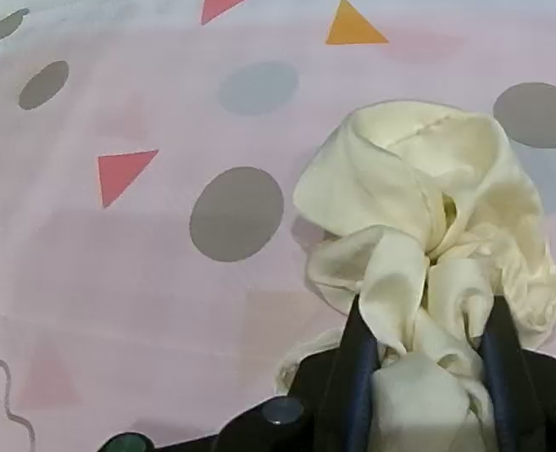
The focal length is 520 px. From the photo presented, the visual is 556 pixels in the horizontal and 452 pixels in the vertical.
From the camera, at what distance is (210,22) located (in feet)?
0.753

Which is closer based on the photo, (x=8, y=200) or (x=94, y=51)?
(x=8, y=200)

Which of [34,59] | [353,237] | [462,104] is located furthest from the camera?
[34,59]

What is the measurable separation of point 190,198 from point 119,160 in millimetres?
39

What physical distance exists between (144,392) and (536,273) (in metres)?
0.106

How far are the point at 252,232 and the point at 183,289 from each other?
2.7 cm

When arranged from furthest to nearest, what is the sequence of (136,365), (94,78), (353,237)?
(94,78), (136,365), (353,237)

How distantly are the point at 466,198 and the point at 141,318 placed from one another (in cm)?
9.6

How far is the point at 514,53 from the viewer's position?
17.3 centimetres

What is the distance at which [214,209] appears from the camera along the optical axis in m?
0.164

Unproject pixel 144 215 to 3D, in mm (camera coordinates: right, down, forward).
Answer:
(-45, -3, 170)

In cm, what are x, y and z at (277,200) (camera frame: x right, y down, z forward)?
(0.0, -0.8, 16.0)

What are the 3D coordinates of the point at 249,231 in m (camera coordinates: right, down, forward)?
(-0.009, 0.002, 0.156)

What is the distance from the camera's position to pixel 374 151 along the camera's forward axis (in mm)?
119

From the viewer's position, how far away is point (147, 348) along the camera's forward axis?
0.142 metres

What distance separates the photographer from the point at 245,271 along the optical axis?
5.82 inches

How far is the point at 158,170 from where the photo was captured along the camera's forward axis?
18.1cm

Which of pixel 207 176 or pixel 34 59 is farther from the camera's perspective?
pixel 34 59

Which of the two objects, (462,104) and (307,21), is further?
(307,21)

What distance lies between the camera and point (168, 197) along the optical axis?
0.172 metres

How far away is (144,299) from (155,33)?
14.1 centimetres

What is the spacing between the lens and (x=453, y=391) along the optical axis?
0.292 feet

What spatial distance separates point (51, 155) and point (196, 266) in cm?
9.5
